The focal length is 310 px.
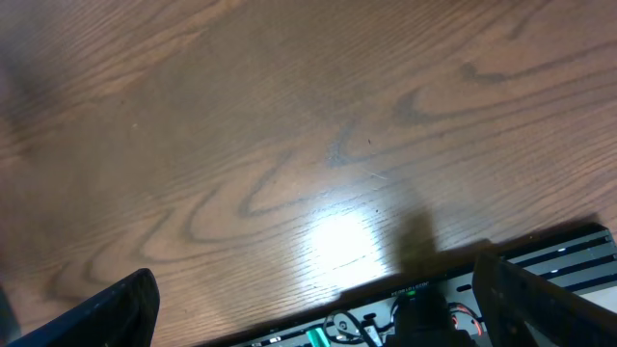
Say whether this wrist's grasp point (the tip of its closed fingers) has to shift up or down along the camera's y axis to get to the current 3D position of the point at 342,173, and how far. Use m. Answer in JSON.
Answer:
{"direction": "up", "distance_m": 0.034}

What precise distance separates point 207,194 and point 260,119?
5.02 inches

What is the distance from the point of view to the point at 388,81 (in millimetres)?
346

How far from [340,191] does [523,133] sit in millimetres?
203

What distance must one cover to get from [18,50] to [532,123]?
2.237 ft

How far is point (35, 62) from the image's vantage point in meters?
0.453

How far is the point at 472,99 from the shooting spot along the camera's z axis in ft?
1.081

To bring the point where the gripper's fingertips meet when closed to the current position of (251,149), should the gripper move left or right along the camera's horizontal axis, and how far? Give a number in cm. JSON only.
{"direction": "left", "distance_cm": 6.9}

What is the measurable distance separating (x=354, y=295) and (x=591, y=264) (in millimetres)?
252

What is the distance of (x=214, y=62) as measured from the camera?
0.389 metres

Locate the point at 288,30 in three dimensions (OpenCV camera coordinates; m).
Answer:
(-0.020, -0.165, 0.362)

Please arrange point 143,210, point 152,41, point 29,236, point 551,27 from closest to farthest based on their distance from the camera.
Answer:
1. point 551,27
2. point 152,41
3. point 143,210
4. point 29,236

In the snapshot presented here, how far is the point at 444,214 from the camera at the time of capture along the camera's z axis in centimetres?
35.5

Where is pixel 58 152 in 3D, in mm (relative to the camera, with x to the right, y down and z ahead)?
(-377, -30, 471)

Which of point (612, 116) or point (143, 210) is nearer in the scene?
point (612, 116)

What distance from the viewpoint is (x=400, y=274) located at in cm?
37.9

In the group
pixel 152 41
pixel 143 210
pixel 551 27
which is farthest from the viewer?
pixel 143 210

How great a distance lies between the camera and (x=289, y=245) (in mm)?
407

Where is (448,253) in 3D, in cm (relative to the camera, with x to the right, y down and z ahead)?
(16.6, 9.5, 36.2)

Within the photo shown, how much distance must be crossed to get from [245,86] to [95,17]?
23.5 centimetres

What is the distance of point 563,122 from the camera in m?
0.314

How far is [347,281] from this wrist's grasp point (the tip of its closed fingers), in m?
0.324

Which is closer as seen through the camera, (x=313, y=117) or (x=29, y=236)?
(x=313, y=117)

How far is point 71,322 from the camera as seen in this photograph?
0.066 metres

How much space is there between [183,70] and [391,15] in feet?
0.857

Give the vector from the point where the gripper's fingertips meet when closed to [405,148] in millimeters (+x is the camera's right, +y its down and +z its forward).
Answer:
(113, -61, 259)

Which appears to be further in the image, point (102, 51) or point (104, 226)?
point (104, 226)
